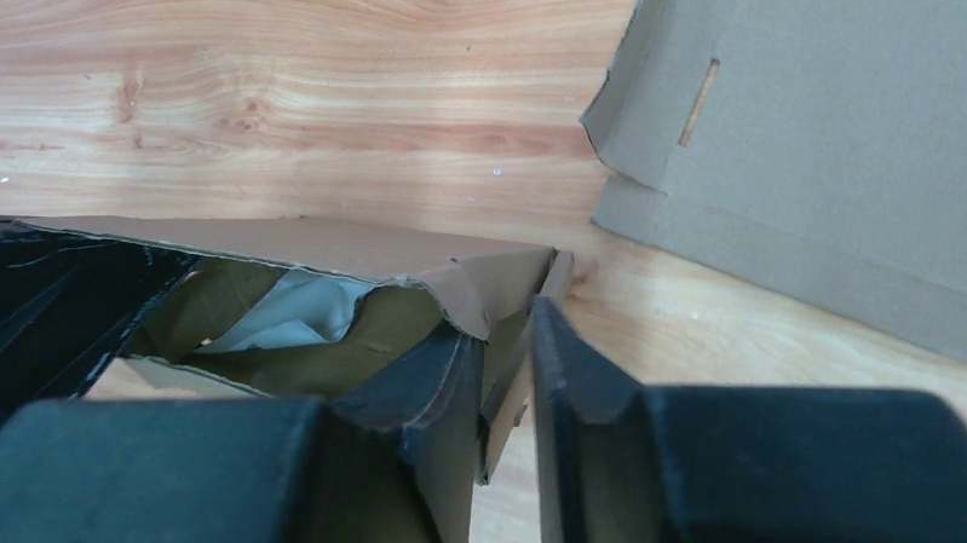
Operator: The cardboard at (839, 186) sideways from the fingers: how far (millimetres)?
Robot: right: 128 mm
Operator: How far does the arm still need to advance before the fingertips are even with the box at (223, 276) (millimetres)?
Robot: approx. 35 mm
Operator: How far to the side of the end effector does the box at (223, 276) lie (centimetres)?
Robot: left: 10.1 cm
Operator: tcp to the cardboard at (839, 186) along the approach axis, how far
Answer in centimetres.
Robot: approx. 5.8 cm
